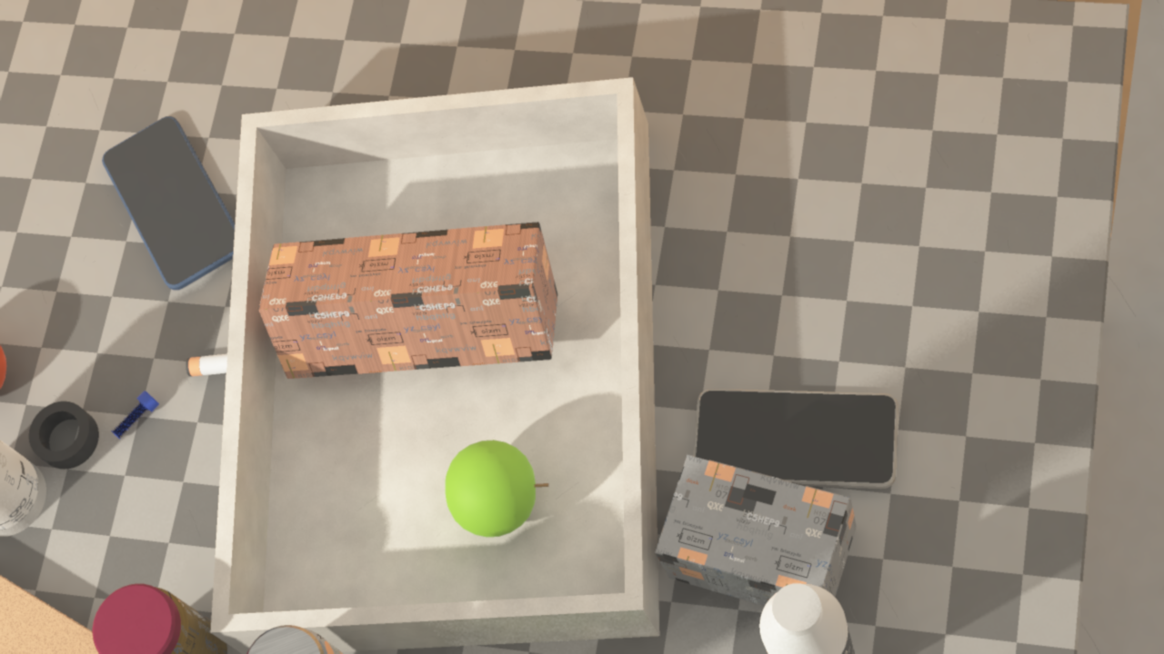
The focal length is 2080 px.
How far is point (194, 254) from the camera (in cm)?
161.2
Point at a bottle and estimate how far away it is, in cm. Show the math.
Position in the image: (805, 622)
Opposite edges: (760, 618), (845, 618)
Size in the image = 845 - 760 = 85 px
Real size: about 5.3 cm
Depth = focal length * real size / size in the image = 2080 * 5.3 / 85 = 129.7 cm
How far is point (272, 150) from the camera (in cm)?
160.1
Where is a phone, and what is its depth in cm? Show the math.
Position in the image: (801, 435)
Opposite edges: (695, 434), (896, 441)
Size in the image = sqrt((896 - 695)^2 + (441 - 434)^2) = 201 px
Real size: about 14.3 cm
Depth = focal length * real size / size in the image = 2080 * 14.3 / 201 = 148.0 cm
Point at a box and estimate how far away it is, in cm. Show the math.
Position in the image: (411, 301)
Opposite edges: (261, 314), (556, 289)
Size in the image = sqrt((556 - 261)^2 + (314 - 289)^2) = 296 px
Real size: about 21.3 cm
Depth = focal length * real size / size in the image = 2080 * 21.3 / 296 = 149.7 cm
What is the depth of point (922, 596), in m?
1.419
